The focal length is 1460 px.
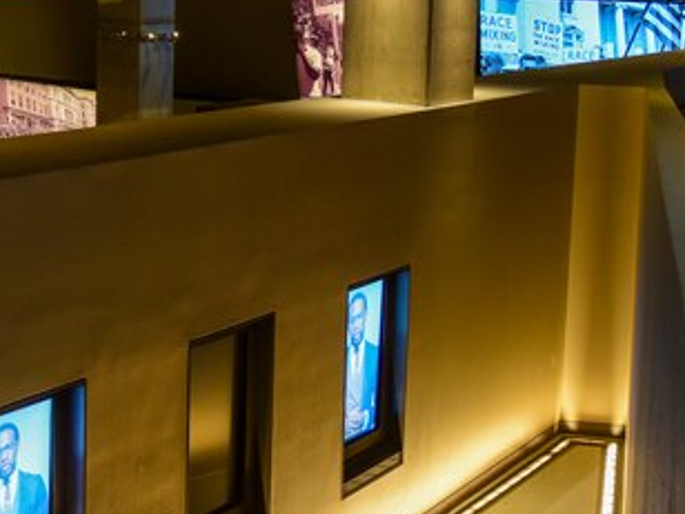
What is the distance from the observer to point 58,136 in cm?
834

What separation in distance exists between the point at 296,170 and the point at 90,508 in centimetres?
243

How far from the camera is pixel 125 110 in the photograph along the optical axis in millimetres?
18868

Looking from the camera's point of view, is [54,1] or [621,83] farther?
[54,1]

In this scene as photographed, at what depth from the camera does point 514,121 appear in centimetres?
1151

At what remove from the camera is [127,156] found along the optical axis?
759 centimetres

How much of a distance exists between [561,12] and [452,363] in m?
13.0

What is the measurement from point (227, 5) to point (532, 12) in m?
6.30

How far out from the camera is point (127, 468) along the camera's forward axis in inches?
307

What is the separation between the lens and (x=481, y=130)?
36.2 ft

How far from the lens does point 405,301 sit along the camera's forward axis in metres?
10.3

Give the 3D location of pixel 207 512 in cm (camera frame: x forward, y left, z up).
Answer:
(881, 79, -150)

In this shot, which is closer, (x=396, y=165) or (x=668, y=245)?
(x=668, y=245)

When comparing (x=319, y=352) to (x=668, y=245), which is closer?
(x=668, y=245)

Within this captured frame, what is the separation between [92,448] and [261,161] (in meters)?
1.98

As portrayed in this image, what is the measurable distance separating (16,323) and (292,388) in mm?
2540

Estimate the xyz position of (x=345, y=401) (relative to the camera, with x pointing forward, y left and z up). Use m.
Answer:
(9.76, -0.03, -0.95)

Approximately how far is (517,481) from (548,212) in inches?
87.7

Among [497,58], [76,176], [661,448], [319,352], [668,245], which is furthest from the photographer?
[497,58]

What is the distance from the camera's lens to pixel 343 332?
9.57 m

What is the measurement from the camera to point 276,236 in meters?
8.73

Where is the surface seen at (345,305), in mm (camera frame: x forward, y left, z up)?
(9561, -25, -315)

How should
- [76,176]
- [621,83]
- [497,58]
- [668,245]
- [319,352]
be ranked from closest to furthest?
[668,245] < [76,176] < [319,352] < [621,83] < [497,58]
